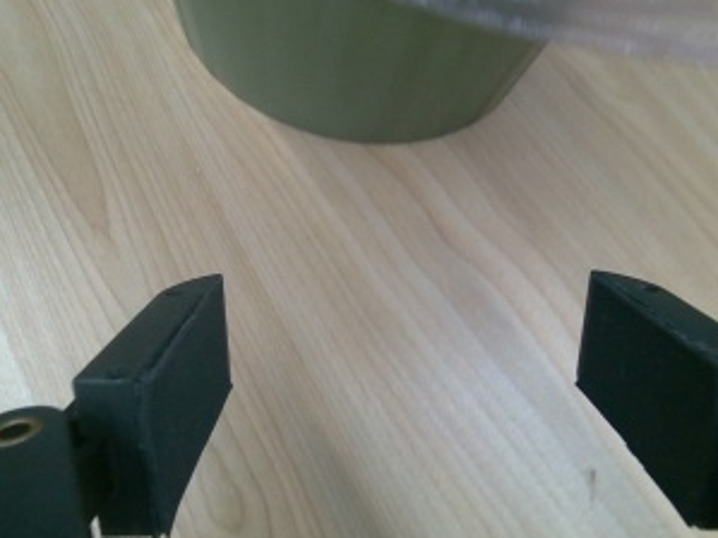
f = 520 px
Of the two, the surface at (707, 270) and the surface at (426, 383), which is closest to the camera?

the surface at (426, 383)

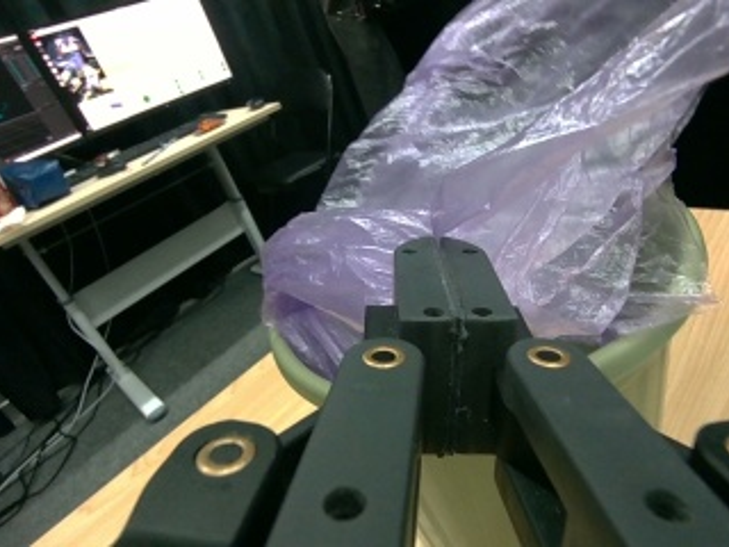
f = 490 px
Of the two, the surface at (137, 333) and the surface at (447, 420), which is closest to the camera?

the surface at (447, 420)

